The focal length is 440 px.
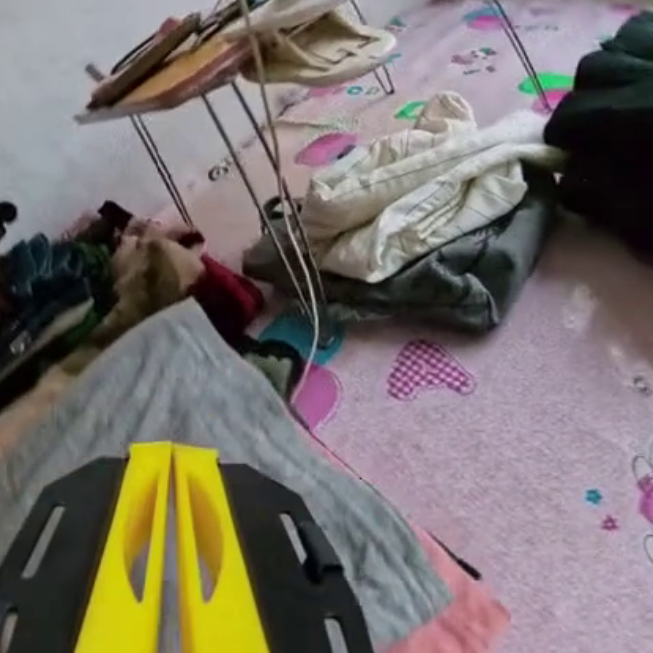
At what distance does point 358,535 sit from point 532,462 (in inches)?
10.61

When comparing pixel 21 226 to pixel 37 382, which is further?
pixel 21 226

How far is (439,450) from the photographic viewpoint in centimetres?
44.4

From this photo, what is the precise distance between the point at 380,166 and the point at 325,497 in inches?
18.47

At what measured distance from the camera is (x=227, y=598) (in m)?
0.065

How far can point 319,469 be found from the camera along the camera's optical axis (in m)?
0.234

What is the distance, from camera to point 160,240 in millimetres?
580

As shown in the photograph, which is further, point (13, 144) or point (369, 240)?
point (13, 144)

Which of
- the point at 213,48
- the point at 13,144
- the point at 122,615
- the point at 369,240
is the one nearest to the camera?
the point at 122,615

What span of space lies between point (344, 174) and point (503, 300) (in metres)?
0.239

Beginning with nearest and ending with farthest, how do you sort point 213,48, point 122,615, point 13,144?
point 122,615 < point 213,48 < point 13,144

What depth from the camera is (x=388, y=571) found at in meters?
0.197

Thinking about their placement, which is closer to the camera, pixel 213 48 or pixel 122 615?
pixel 122 615

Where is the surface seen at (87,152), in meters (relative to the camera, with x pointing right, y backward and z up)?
(-0.499, -0.893, 0.427)

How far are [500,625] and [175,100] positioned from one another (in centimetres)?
45.8

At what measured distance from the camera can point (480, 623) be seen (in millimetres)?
188

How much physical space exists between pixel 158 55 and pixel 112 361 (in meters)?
0.398

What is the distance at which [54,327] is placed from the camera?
0.509m

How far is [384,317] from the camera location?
1.860 feet

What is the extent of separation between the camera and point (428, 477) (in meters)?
0.428

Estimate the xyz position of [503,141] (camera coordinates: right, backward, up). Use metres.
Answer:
(0.238, -0.559, 0.239)

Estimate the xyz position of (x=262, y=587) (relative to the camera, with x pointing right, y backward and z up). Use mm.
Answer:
(-9, -69, -45)

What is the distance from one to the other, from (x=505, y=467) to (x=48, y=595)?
1.407 ft
